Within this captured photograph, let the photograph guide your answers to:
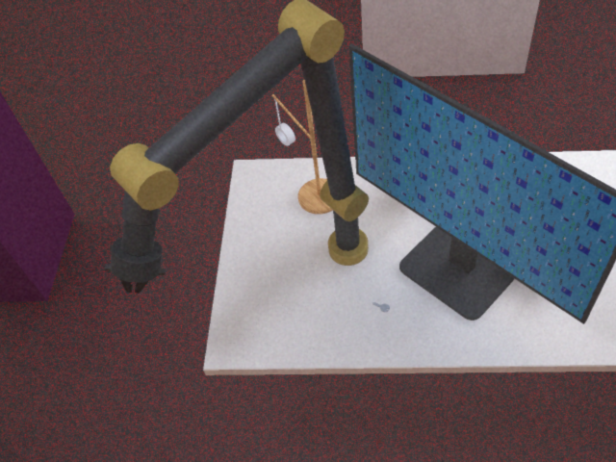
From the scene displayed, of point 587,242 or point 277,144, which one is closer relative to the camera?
point 587,242

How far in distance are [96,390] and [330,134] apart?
4.745 feet

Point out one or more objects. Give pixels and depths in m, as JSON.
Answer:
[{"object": "monitor", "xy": [483, 197], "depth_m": 1.254}]

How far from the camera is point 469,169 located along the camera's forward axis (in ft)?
4.043

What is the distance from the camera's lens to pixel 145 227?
1.056 metres

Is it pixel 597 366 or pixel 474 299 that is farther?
pixel 474 299

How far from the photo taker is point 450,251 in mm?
1485

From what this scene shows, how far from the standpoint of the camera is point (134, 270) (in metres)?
1.076

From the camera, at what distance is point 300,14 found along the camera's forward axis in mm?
1022

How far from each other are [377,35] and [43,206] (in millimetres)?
1475

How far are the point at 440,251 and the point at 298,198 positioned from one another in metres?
0.369

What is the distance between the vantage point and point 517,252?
1.286m

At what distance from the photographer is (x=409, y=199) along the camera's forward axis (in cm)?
145.3

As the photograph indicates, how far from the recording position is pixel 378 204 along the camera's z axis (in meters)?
1.643

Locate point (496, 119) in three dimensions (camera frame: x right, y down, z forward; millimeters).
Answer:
(787, -465, 2802)

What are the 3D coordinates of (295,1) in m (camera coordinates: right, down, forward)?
(-0.018, -0.351, 1.040)

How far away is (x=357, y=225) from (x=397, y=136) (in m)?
0.239

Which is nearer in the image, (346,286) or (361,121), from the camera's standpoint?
(361,121)
